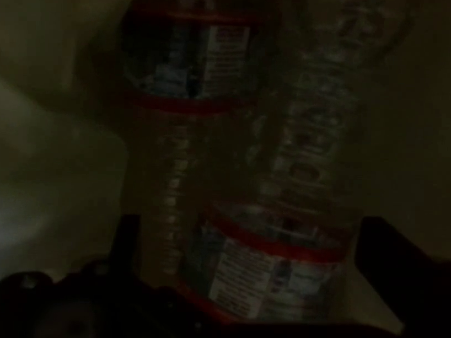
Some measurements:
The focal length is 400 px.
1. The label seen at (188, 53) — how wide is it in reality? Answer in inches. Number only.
1.1
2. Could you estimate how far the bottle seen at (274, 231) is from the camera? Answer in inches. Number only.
5.8
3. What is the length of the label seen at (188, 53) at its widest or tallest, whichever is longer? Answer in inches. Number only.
1.9
